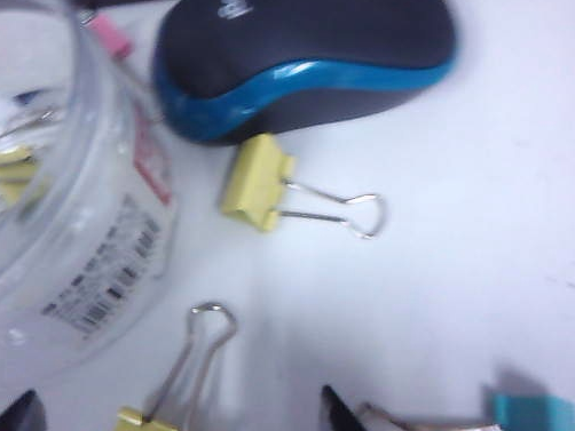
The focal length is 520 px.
Operator: Is the pale-yellow binder clip at pixel 261,177 positioned to the left or right of the gripper in this frame?
Robot: Right
Operator: how much left or right till im lined up with the mouse at pixel 304,37
Robot: Right 1.1in
Operator: Estimate the vertical offset, in the gripper frame, from the end-effector axis to the mouse at pixel 304,37.
Robot: Up 1.7in
Operator: How far must you still advance to be level with the pale-yellow binder clip at pixel 261,177?
Robot: 2.8in
Operator: Along the tool's up/down axis, how far is the pale-yellow binder clip at pixel 261,177 from the gripper's pointing line?
Robot: Up 0.2in
